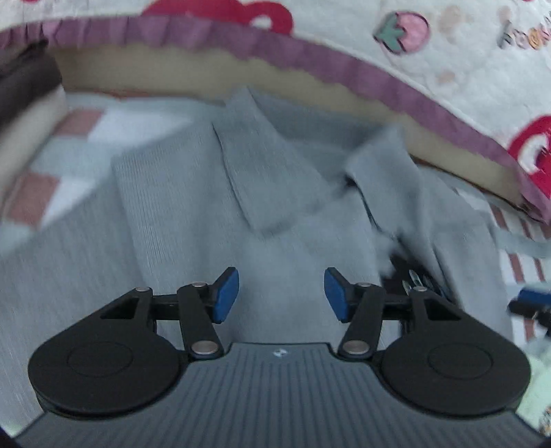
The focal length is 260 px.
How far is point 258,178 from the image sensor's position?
26.0 centimetres

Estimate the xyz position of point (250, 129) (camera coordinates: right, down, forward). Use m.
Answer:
(-0.030, -0.097, 0.271)

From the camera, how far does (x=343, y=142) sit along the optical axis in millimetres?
330

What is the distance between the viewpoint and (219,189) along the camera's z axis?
0.815 ft

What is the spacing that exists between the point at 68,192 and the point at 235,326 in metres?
0.23

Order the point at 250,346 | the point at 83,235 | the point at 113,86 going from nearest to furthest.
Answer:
1. the point at 250,346
2. the point at 83,235
3. the point at 113,86

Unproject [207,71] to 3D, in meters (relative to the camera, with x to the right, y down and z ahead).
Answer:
(-0.094, -0.195, 0.295)

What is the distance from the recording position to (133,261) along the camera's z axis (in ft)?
0.65

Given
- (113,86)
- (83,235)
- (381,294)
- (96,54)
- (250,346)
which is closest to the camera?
(250,346)

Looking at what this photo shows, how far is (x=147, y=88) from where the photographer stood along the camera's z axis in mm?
309

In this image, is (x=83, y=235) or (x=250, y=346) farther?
(x=83, y=235)

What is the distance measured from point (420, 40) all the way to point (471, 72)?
10.1cm

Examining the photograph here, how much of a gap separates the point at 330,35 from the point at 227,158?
195 millimetres

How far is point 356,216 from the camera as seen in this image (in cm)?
24.8

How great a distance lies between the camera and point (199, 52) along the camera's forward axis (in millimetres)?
270

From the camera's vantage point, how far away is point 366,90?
0.31 m

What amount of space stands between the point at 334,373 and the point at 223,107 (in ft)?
1.15

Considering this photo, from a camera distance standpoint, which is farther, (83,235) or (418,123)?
(418,123)

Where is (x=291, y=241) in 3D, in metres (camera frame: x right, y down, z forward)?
(0.012, 0.021, 0.235)

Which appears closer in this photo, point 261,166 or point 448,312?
point 448,312

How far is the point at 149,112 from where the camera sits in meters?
0.30

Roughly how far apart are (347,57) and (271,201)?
20.9 centimetres

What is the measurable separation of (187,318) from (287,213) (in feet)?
0.58
